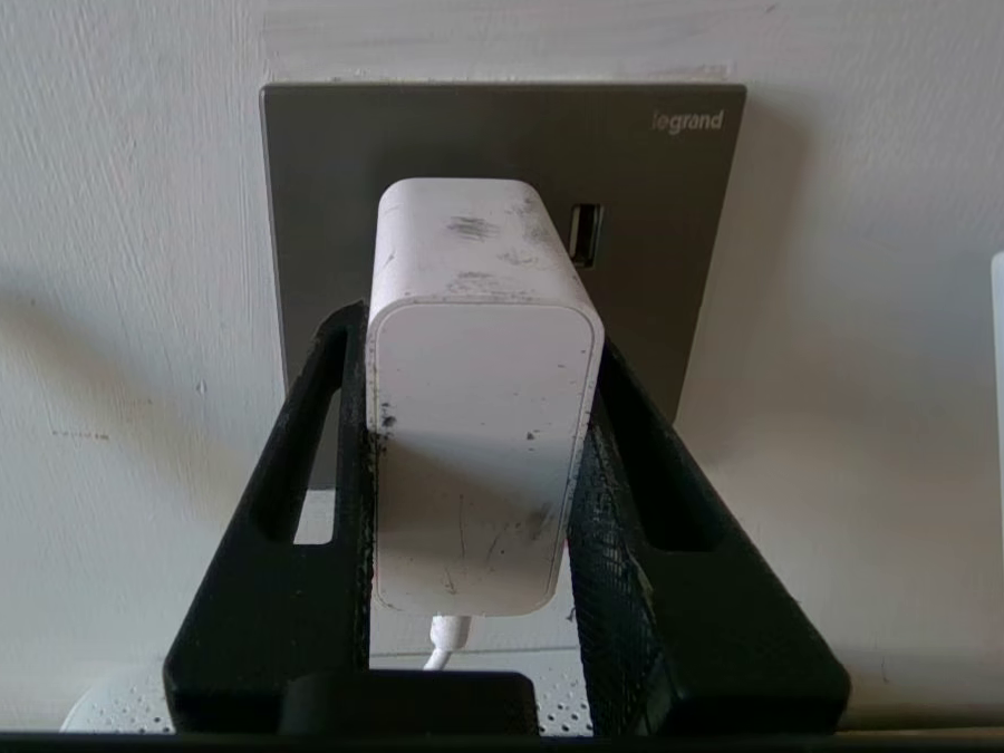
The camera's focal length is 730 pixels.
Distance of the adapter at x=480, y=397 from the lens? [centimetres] I'd say 9.7 centimetres.
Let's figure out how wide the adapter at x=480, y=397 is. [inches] Around 1.2 inches, I'd say.
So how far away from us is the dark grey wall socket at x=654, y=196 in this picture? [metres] 0.136 metres or so.
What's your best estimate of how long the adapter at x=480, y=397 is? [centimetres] I'd put the adapter at x=480, y=397 at 7.4 centimetres.
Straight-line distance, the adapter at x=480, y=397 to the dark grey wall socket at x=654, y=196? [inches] They're about 2.6 inches apart.
